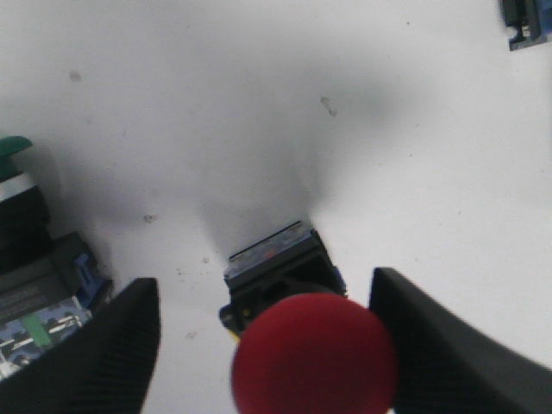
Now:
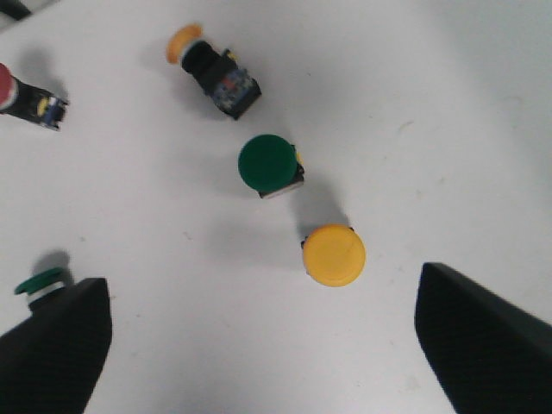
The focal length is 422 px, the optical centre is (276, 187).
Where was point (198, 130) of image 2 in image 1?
out of view
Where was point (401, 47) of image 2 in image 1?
out of view
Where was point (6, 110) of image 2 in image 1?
out of view
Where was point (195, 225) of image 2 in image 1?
[333, 79]
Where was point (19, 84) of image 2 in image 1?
out of view
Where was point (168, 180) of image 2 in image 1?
out of view
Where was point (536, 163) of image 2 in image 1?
out of view
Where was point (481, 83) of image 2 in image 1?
out of view
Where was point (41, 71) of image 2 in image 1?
out of view
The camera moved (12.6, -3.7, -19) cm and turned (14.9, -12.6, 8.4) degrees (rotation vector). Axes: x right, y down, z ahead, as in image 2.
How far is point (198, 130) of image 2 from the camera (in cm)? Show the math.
In image 1: out of view, so can't triangulate
Depth: about 36.7 cm
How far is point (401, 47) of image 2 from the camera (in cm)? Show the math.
In image 1: out of view, so can't triangulate
Depth: about 35.3 cm
